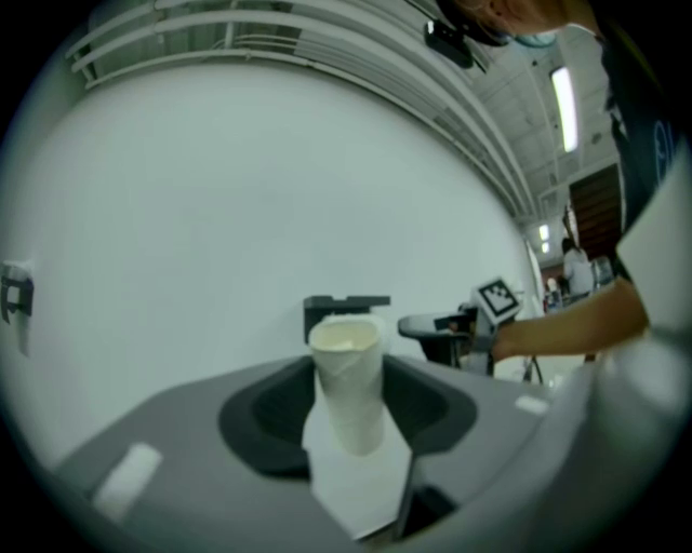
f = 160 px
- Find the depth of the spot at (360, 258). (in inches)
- approximately 17.5 in
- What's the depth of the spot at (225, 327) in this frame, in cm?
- approximately 26.9 cm
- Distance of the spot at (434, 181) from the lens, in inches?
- approximately 31.3 in
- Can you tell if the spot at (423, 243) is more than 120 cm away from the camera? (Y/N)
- N
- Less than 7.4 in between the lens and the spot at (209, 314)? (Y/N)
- N
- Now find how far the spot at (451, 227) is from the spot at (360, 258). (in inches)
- approximately 24.3 in
